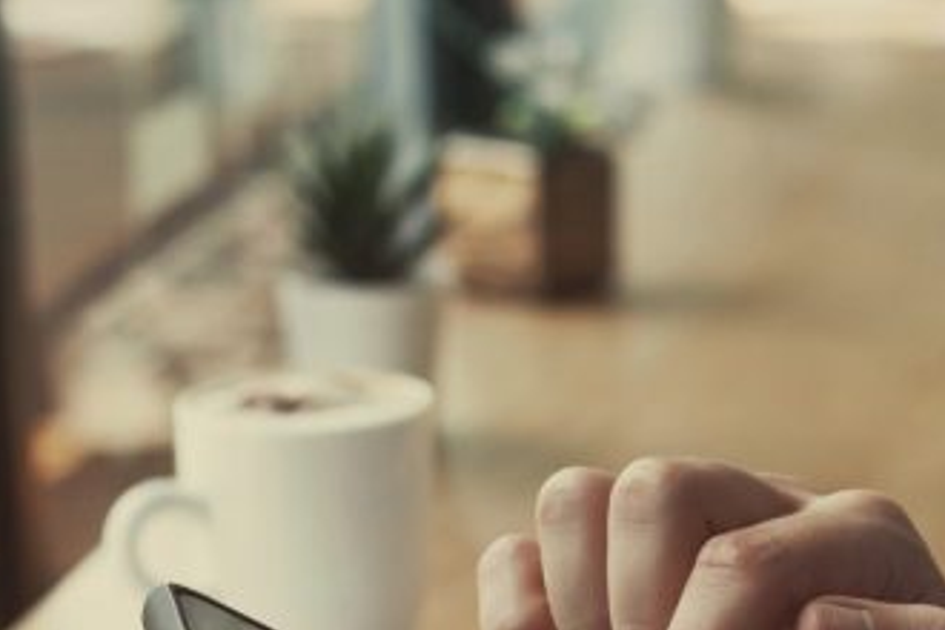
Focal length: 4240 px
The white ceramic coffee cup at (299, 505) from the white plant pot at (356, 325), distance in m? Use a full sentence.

Measured point to point, the white ceramic coffee cup at (299, 505) and the white plant pot at (356, 325) are 0.44 m apart.

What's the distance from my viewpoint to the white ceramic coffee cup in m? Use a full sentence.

From the lens, the white ceramic coffee cup is about 1.53 m away.

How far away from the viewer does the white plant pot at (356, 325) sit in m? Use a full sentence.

The image puts the white plant pot at (356, 325) at a depth of 1.95 m.

